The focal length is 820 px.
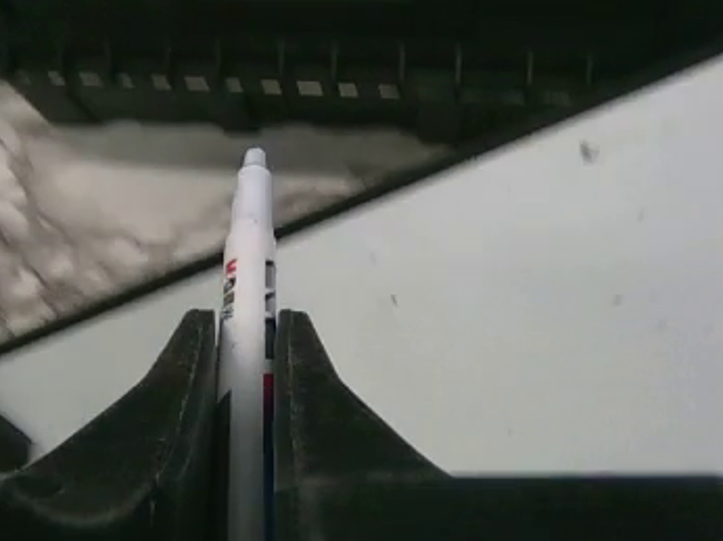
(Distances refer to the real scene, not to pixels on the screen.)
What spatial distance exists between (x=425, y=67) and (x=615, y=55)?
81 millimetres

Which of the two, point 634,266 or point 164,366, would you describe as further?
point 634,266

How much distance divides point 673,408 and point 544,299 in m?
0.06

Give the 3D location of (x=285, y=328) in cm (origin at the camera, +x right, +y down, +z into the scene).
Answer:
(-1.2, 0.9, 13.0)

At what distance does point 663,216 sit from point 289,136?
26.5 cm

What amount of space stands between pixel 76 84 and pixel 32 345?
0.632 feet

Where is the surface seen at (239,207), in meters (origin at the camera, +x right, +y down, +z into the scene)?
(-0.025, -0.013, 0.164)

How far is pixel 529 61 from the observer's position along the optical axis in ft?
1.19

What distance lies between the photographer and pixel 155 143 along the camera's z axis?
1.630ft

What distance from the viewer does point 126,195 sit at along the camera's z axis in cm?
48.8

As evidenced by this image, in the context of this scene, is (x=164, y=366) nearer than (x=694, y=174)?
Yes

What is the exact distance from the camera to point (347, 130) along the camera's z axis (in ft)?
1.58

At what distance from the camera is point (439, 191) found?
262mm

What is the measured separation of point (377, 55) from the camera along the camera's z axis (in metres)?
0.37

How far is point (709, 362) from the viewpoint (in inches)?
11.19

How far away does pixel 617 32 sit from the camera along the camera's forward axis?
1.139 ft

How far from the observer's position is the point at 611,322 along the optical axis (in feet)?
0.92

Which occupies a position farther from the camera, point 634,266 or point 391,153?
point 391,153

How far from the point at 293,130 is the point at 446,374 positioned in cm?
25.3

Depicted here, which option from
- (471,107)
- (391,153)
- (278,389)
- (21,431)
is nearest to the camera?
(278,389)

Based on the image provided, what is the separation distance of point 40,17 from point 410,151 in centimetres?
21.7

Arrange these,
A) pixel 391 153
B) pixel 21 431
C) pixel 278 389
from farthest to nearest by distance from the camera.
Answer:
pixel 391 153, pixel 21 431, pixel 278 389

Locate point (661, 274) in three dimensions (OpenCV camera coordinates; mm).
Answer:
(98, 1, 278)
